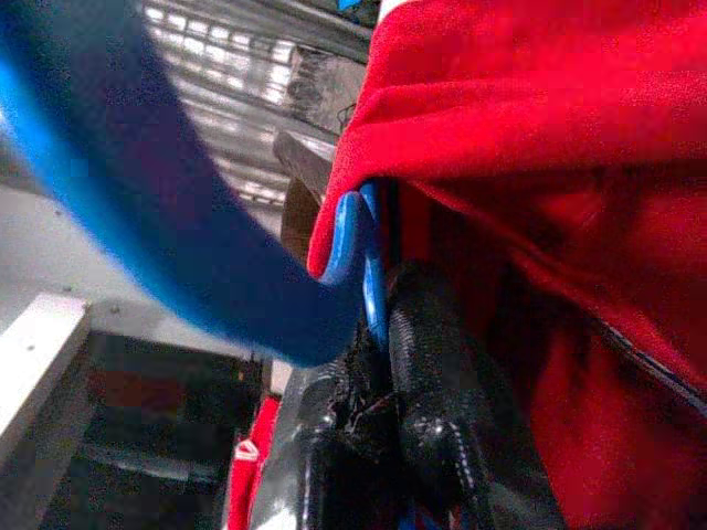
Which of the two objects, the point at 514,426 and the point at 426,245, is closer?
the point at 514,426

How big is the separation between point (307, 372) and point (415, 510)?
24mm

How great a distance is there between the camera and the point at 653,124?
7.4 centimetres

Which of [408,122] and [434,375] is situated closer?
[434,375]

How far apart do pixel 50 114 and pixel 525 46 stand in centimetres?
11.3

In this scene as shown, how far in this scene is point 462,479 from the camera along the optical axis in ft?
0.17

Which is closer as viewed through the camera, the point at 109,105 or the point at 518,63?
the point at 109,105

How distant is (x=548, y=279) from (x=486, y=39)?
6.7 cm

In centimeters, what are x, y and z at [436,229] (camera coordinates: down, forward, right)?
(-0.8, 11.3, 2.1)

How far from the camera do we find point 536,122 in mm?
77

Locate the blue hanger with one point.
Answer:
(166, 232)

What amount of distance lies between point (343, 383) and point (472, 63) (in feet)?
0.32

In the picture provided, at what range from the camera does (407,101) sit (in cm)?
10.6

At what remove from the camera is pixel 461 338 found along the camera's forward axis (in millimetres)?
68

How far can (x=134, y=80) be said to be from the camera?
2.08 inches

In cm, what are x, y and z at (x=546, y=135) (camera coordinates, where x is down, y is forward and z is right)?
(-2.1, 7.6, 3.3)

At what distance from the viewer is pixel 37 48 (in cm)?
4.7

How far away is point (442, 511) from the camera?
0.06 metres
